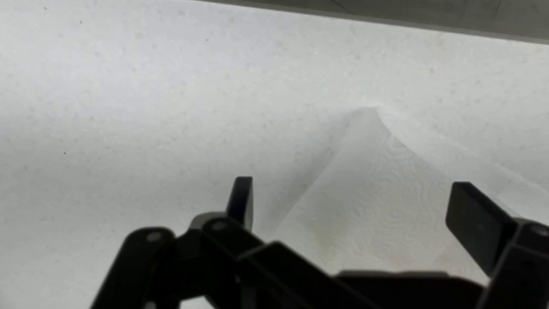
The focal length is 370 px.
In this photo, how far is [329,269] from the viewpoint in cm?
33.7

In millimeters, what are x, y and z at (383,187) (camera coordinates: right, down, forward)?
(90, 27, 301)

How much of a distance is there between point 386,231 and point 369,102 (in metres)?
0.118

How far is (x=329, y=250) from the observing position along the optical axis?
330 mm

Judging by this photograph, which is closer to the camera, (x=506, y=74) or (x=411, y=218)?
(x=506, y=74)

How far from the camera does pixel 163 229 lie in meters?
0.113

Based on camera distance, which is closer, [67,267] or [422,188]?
[422,188]

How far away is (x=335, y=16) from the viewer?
0.247 metres

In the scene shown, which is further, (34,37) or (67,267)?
(67,267)

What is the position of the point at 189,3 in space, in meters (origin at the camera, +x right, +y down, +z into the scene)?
(-0.057, -0.101, 0.246)

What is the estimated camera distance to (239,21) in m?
0.249

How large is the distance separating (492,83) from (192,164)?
0.777ft

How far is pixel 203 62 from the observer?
26.4 centimetres

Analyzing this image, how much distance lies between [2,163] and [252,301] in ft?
1.009

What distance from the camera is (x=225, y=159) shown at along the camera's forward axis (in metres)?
0.299

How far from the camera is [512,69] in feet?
0.839

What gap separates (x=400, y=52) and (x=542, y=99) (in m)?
0.114

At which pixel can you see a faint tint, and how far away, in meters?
[329, 235], 0.324 meters
